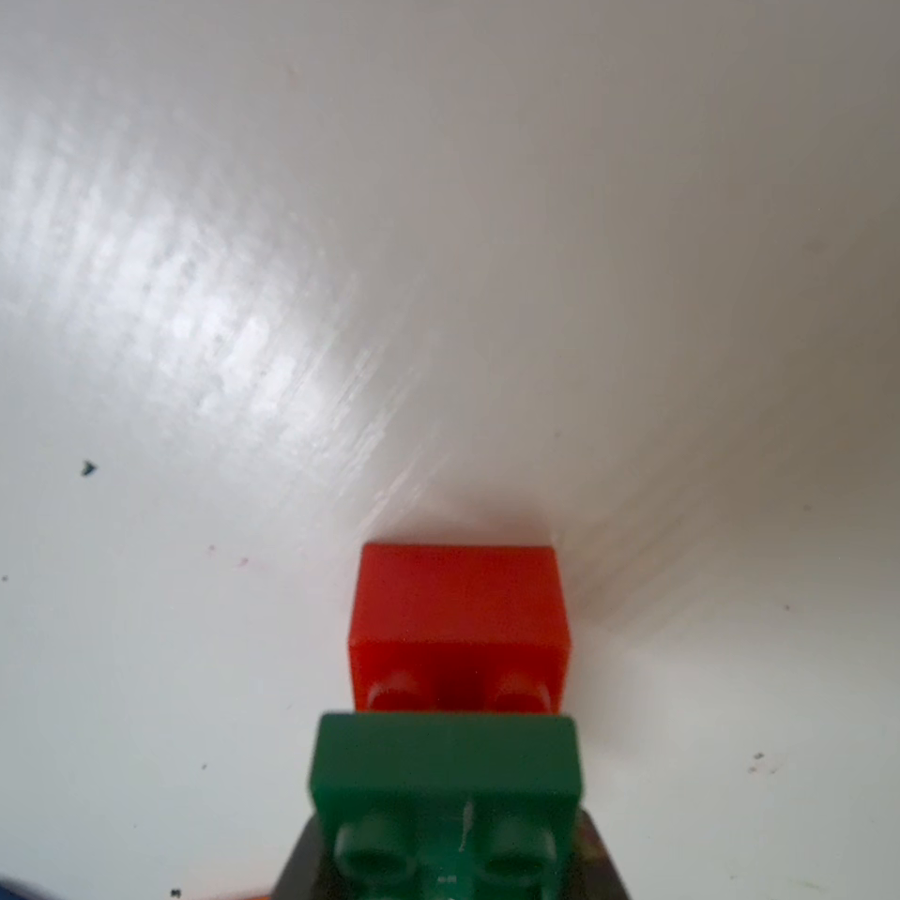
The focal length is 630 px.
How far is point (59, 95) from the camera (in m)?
0.069
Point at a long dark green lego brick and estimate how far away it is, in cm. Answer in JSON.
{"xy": [444, 798], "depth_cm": 7.3}
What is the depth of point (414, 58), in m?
0.069
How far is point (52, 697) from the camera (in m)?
0.126
